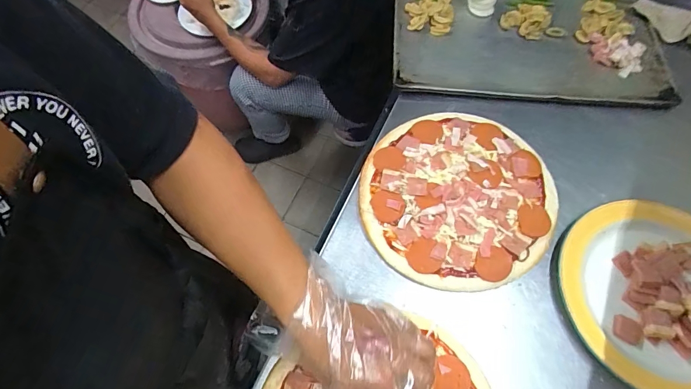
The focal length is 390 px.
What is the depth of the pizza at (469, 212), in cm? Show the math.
Edges: (358, 202), (558, 202)
True span ≈ 27.4 cm
Apparent span = 558 - 358 = 200 px
Depth = focal length · true span / apparent span = 390 · 27.4 / 200 = 53.4 cm
